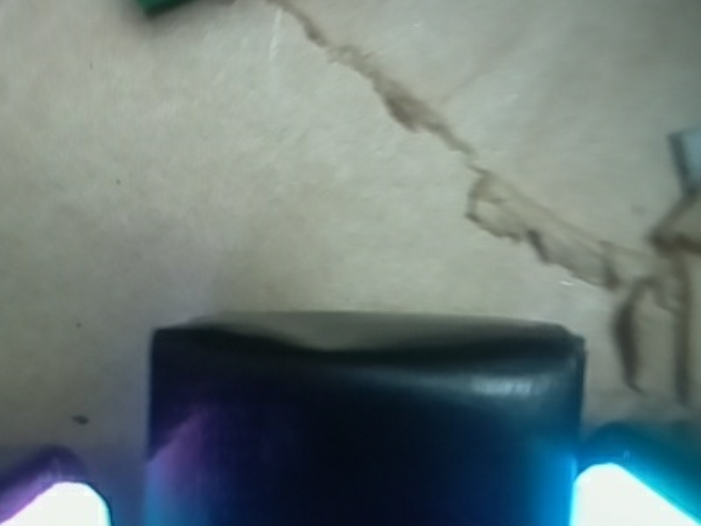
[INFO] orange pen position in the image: orange pen not found
